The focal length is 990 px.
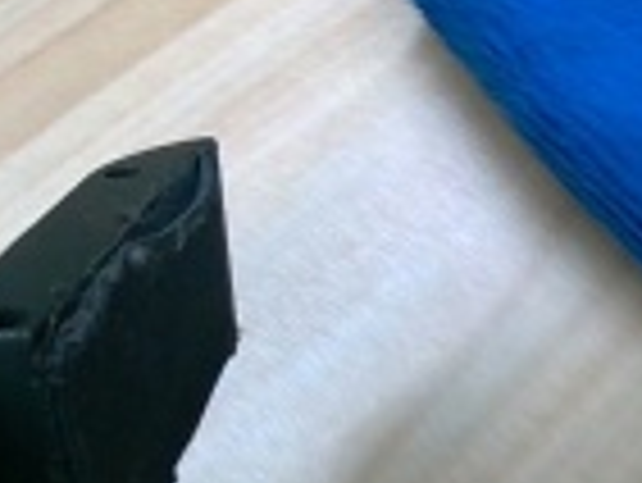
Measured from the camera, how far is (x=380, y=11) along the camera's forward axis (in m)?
0.152

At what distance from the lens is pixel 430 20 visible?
132mm

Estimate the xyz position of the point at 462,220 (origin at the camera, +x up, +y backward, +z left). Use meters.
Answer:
(0.003, -0.136, -0.020)

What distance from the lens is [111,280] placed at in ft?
0.266

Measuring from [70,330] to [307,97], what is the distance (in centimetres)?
8.0

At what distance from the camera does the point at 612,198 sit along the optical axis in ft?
0.392

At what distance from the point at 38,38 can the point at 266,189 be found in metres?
0.047

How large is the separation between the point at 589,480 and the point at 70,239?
0.069m

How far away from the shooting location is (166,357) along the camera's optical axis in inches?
3.54

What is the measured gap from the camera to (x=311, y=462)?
0.420ft

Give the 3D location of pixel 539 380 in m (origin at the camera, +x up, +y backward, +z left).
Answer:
(-0.018, -0.125, -0.028)

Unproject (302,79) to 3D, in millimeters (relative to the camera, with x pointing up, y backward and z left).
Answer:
(24, -151, 2)

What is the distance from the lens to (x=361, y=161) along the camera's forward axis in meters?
0.143

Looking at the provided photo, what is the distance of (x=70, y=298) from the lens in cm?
7.7

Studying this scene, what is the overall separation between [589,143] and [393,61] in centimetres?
4.3

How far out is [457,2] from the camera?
0.415 ft

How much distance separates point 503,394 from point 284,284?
0.034 m
